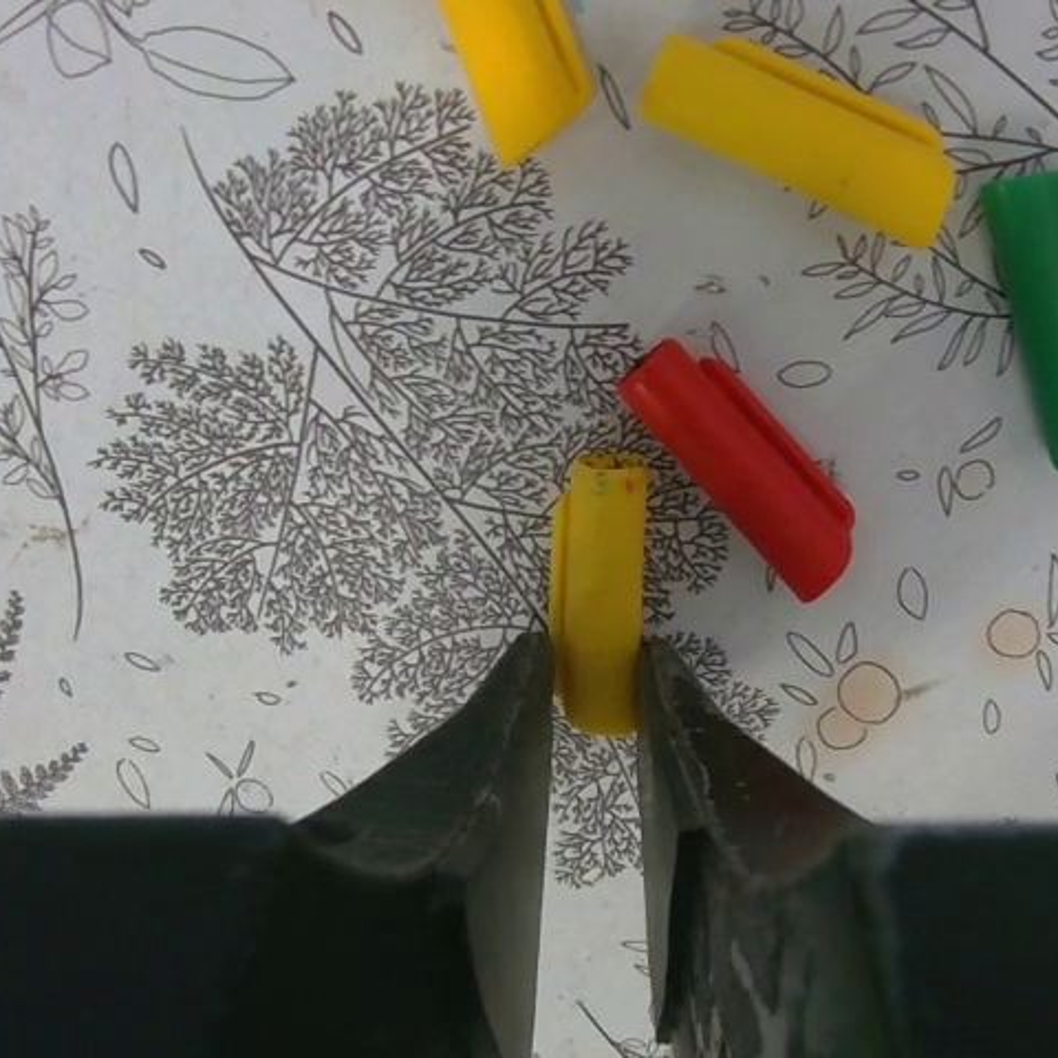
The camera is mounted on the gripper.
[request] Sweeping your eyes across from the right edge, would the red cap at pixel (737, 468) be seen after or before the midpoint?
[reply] before
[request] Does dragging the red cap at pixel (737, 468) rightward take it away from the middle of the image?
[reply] yes
